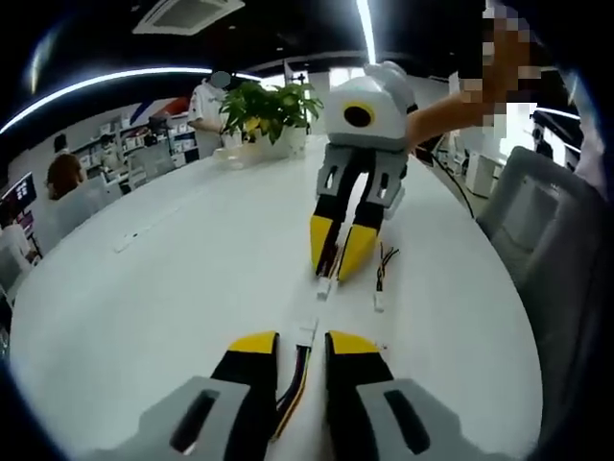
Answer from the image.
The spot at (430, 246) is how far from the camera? 8.5 inches
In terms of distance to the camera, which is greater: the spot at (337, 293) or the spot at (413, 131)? The spot at (413, 131)
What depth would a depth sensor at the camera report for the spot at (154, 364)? 4.0 inches
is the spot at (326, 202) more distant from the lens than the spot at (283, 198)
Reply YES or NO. NO
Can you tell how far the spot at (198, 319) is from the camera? 5.7 inches
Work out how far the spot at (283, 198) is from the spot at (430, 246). 10.2 inches
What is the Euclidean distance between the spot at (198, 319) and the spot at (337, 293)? 4.9 inches
